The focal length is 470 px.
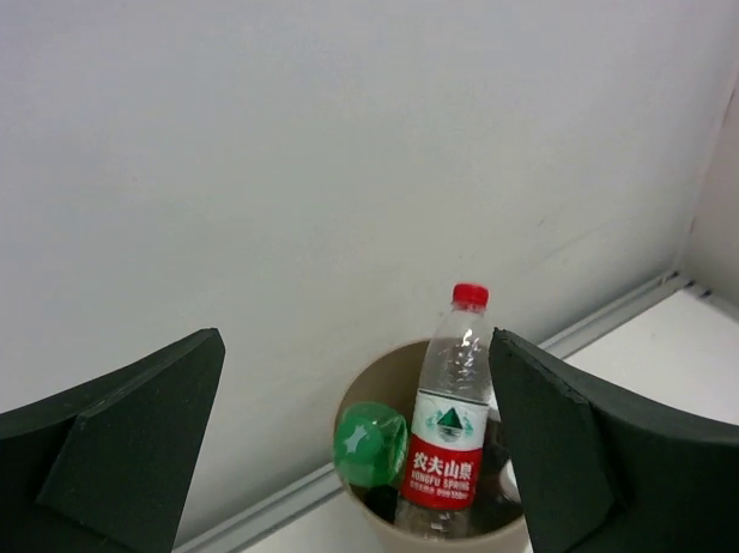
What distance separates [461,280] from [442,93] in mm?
244

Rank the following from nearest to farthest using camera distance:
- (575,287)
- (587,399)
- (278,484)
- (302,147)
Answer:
(587,399)
(302,147)
(278,484)
(575,287)

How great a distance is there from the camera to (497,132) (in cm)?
51.3

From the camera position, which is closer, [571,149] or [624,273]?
[571,149]

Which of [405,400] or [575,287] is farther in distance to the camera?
[575,287]

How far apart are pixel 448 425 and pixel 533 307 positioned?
0.399m

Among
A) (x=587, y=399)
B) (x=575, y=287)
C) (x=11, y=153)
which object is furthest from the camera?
(x=575, y=287)

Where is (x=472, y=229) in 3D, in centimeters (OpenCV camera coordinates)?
(12.6, -5.8, 57.3)

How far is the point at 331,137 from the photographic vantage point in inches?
16.90

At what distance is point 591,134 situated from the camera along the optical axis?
22.82 inches

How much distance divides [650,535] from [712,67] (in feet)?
2.479

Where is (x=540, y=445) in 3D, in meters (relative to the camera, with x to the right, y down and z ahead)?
(0.038, 0.038, 0.103)

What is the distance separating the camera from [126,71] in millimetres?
333

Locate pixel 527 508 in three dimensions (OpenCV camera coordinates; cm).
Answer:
(3.8, 5.6, 11.2)

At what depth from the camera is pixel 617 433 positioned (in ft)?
0.233

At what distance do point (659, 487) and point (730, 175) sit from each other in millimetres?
841

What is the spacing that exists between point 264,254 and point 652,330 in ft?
2.001

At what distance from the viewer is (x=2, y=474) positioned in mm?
63

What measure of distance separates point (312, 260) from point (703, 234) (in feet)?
2.270

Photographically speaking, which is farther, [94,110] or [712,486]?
[94,110]

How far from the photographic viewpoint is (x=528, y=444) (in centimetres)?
11.1

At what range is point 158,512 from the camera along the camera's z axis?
0.106 m

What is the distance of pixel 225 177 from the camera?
15.93 inches
